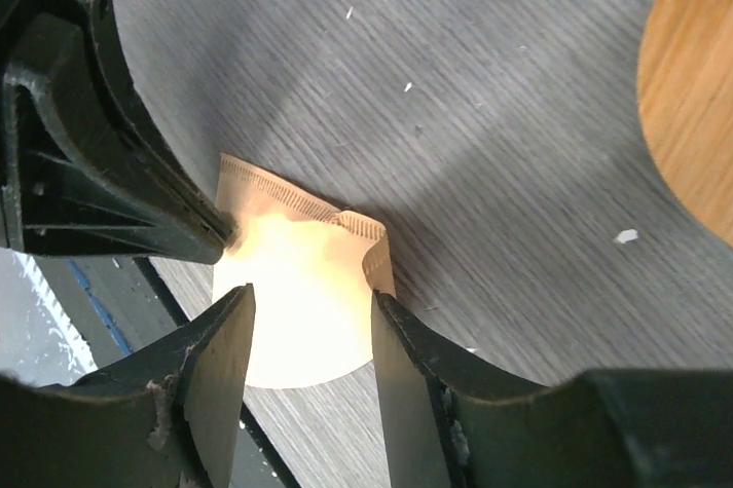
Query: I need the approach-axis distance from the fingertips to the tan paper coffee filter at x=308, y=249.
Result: ~1.4 in.
